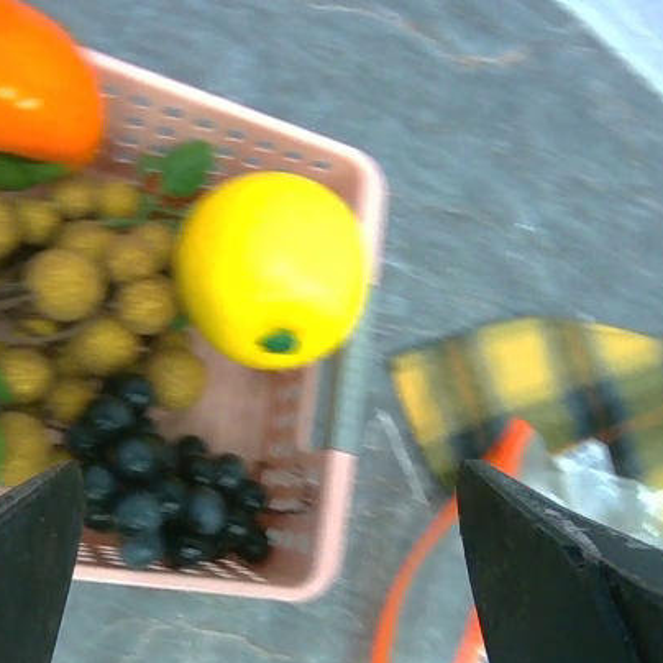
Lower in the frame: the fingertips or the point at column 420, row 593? the point at column 420, row 593
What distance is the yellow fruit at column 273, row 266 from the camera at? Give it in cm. 23.7 cm
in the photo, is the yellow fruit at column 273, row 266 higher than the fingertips yes
